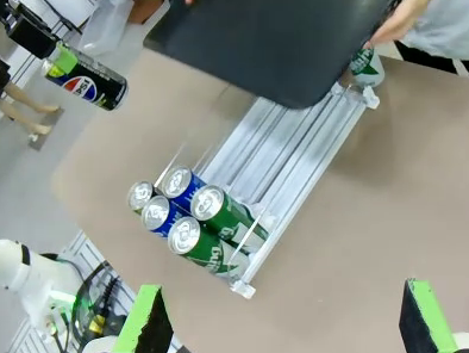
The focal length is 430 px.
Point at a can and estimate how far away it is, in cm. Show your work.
Location: (189, 240)
Edges: (198, 264), (217, 236)
Apparent size = √((217 - 198)² + (264 - 236)²) = 34 px
Physical size ≈ 4.6 cm
Depth = focal length · physical size / apparent size = 430 · 4.6 / 34 = 58.2 cm
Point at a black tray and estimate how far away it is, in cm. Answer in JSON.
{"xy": [282, 22], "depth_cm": 56.9}
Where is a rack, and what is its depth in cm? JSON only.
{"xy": [274, 156], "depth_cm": 72.8}
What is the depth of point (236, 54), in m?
0.58
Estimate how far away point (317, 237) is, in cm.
62.4
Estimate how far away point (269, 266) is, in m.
0.63
